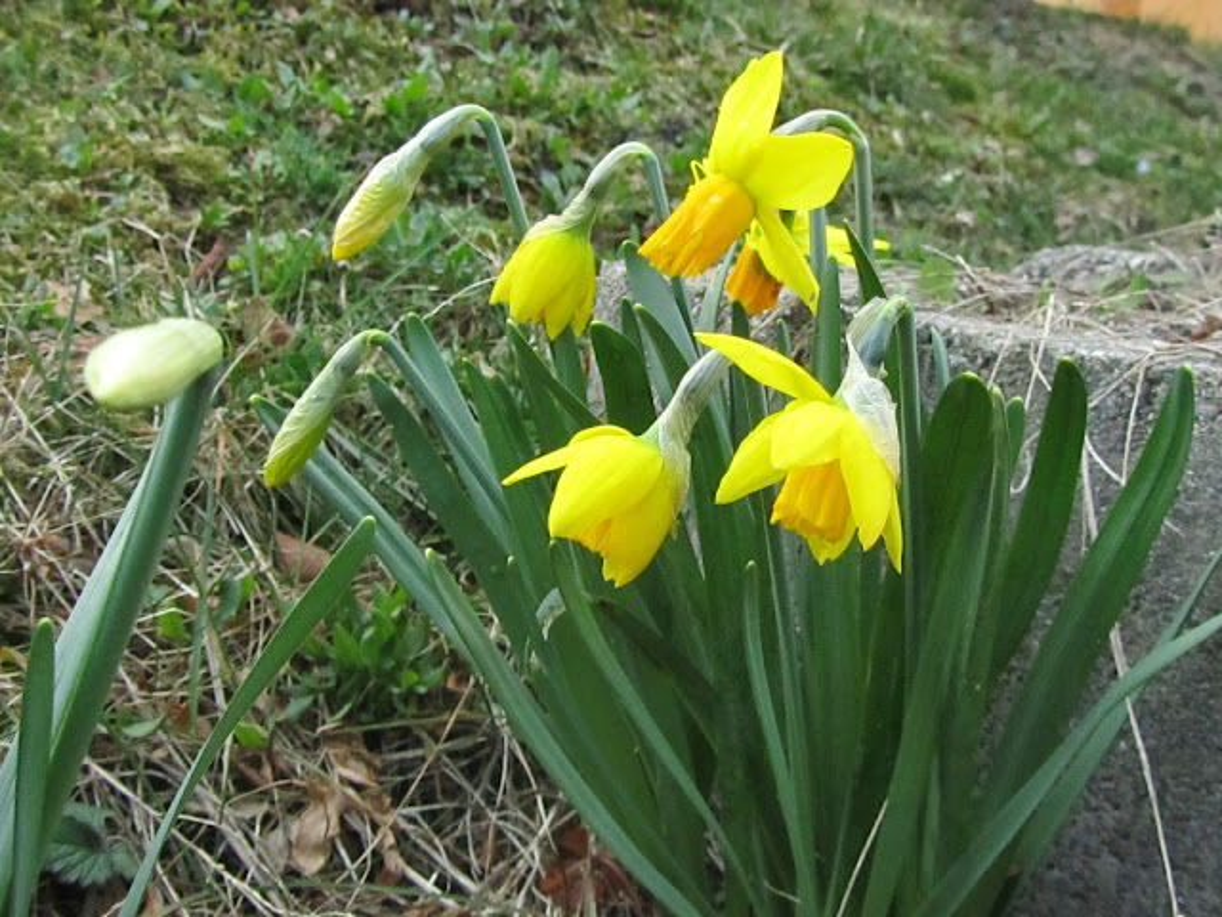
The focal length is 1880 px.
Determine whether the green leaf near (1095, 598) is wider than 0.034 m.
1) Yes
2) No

2

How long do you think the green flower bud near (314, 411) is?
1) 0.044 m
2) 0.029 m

1

